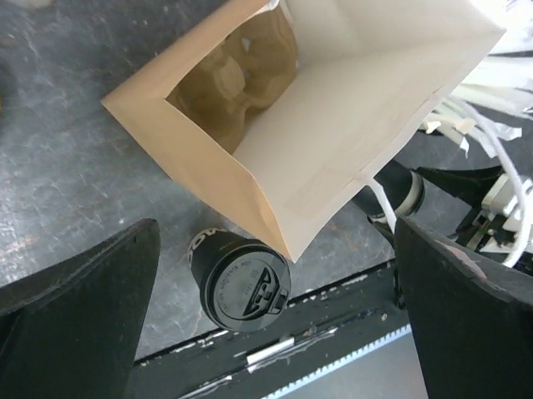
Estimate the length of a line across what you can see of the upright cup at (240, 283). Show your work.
True size ~ 8.9 cm
Endpoints: (240, 235), (240, 331)
Size in pixels = 331 - 235 = 96 px
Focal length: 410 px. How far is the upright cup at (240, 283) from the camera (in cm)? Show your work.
Depth = focal length * true size / size in pixels = 410 * 8.9 / 96 = 38.0 cm
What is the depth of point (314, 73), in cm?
43.3
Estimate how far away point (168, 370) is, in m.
0.474
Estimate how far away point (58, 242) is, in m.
0.404
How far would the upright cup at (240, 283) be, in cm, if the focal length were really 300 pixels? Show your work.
Depth = focal length * true size / size in pixels = 300 * 8.9 / 96 = 27.8 cm
